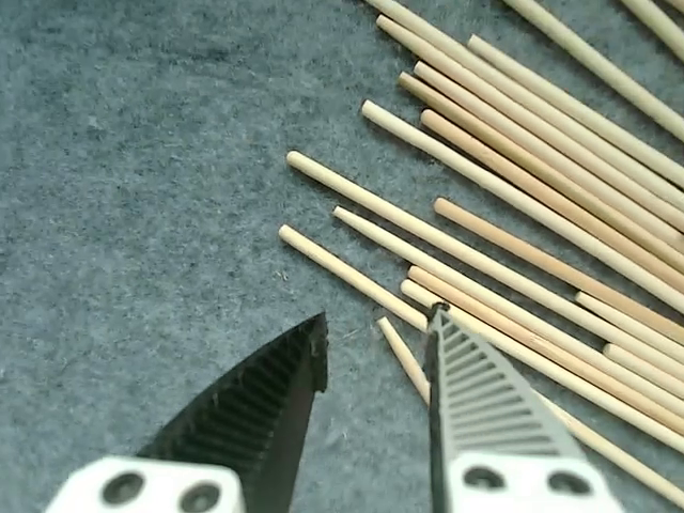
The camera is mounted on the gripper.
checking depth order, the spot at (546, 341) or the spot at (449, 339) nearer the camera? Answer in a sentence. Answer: Of the spot at (546, 341) and the spot at (449, 339), the shallower in depth is the spot at (449, 339).
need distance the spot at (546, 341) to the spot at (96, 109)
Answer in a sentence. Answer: Going straight from the spot at (546, 341) to the spot at (96, 109) covers 0.197 metres.
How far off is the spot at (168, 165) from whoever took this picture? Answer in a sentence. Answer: Looking through the camera, the spot at (168, 165) is about 0.194 metres away.
